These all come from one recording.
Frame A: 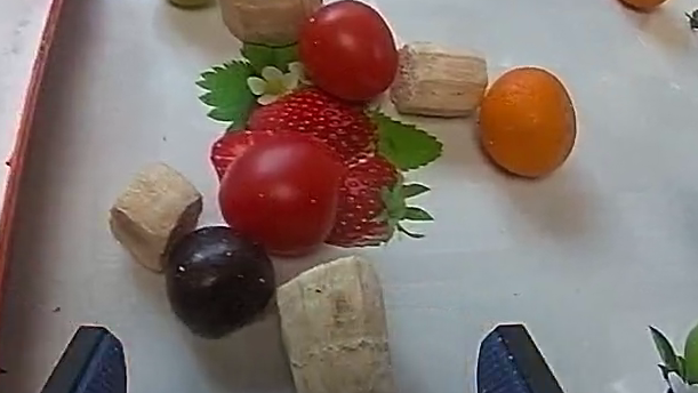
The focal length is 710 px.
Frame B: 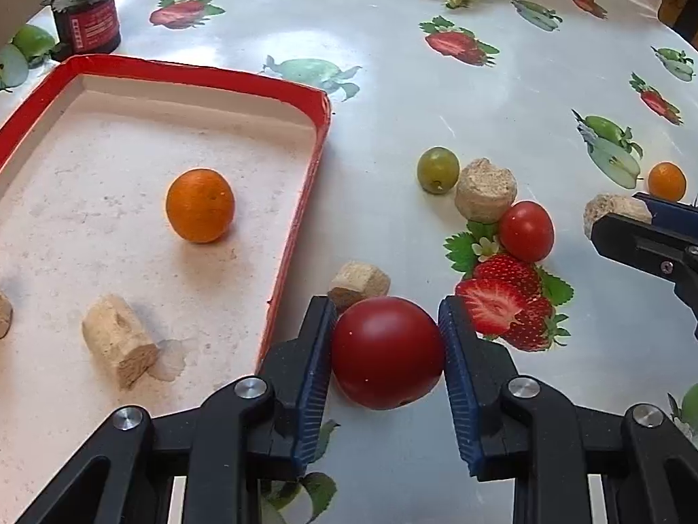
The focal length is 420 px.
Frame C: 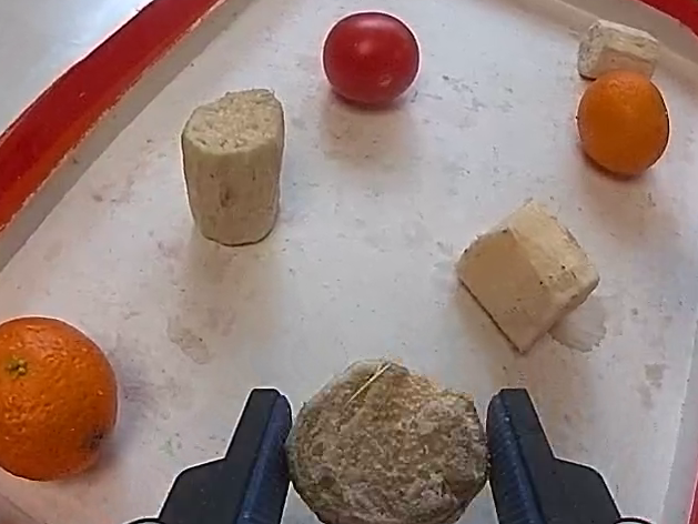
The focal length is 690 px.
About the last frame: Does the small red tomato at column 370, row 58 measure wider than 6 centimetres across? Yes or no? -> No
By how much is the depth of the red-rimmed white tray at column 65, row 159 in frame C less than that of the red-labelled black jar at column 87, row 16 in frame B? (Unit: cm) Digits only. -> 6.2
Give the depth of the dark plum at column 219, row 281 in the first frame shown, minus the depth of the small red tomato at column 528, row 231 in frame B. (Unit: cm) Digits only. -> -5.0
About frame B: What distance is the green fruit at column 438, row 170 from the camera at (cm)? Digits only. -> 23.9
